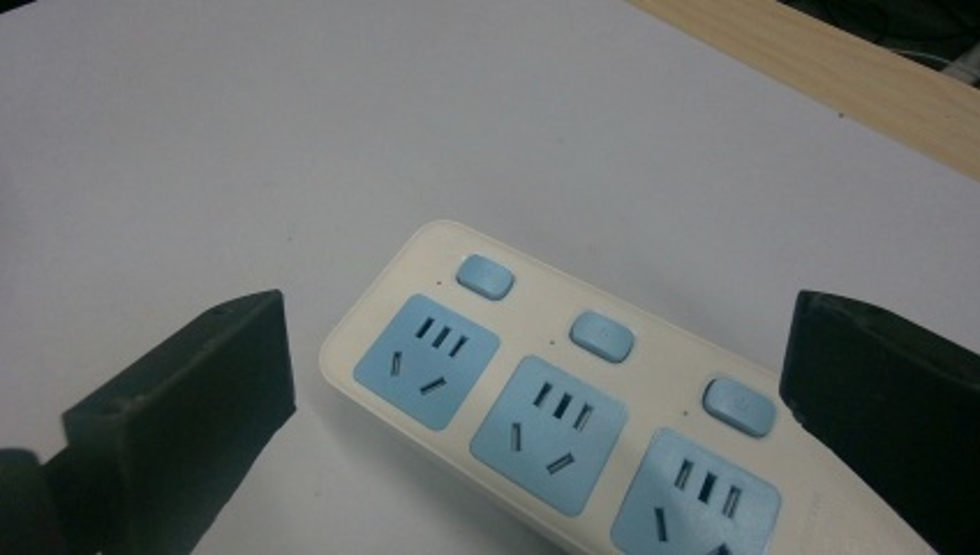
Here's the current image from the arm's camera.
**Question:** If this image were split down the middle into two tiles, which tile would lack the blue switch button near (736, 403), left or right?
**Answer:** Left.

**Question:** When adding a border on one side to centre the blue switch button near (736, 403), which side gets the border, left or right?
**Answer:** Right.

